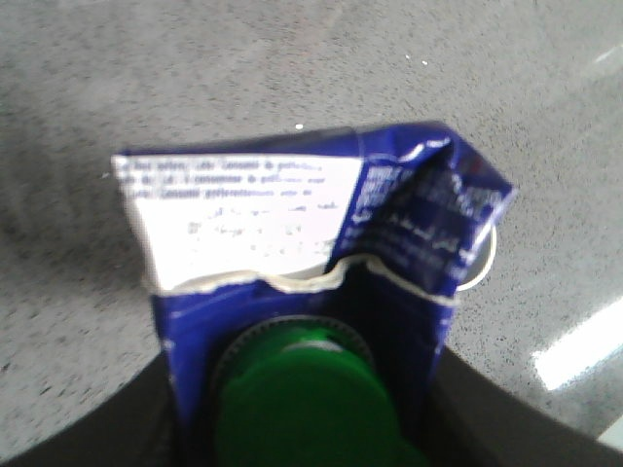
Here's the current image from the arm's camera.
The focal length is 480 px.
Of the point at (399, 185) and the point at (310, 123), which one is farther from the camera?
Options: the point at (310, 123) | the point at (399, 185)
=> the point at (310, 123)
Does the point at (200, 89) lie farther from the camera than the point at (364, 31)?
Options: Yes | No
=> No
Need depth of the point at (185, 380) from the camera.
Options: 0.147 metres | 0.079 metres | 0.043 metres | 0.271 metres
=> 0.079 metres
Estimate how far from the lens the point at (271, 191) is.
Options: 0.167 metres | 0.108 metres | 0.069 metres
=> 0.069 metres
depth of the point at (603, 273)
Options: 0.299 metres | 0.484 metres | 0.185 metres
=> 0.484 metres
